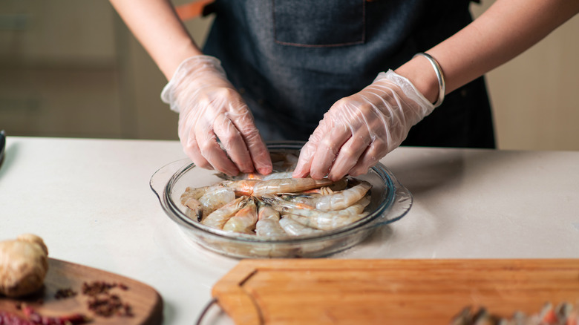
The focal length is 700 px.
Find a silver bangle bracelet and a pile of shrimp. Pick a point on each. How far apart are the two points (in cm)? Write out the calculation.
Silver bangle bracelet: at (438, 76), depth ≈ 84.3 cm
Pile of shrimp: at (278, 204), depth ≈ 76.4 cm
Gap in the image plane ≈ 24.2 cm
Depth gap = 84.3 - 76.4 = 7.9 cm
Distance = √(gap in the image plane² + depth gap²) = √(24.2² + 7.9²) = 25.5 cm
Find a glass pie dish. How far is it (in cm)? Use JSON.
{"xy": [288, 246], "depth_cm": 67.7}
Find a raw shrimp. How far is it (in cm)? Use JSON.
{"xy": [325, 215], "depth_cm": 72.2}
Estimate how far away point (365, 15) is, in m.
0.972
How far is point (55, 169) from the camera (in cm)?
89.9
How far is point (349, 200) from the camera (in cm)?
74.5
